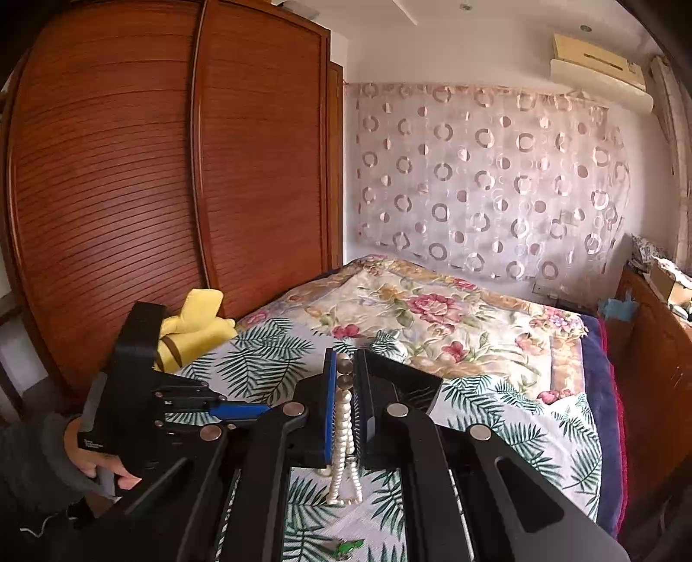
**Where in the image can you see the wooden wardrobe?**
column 130, row 195

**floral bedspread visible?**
Yes

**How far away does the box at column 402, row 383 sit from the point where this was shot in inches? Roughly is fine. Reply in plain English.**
Roughly 14 inches.

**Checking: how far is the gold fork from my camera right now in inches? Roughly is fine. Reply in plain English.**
I don't see the gold fork anywhere in the frame.

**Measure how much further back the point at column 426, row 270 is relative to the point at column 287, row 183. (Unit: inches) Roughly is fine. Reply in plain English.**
Close to 14 inches.

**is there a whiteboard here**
No

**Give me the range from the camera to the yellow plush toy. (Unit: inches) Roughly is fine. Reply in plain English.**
Approximately 26 inches.

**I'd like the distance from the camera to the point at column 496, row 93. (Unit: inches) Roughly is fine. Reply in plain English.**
50 inches from the camera.

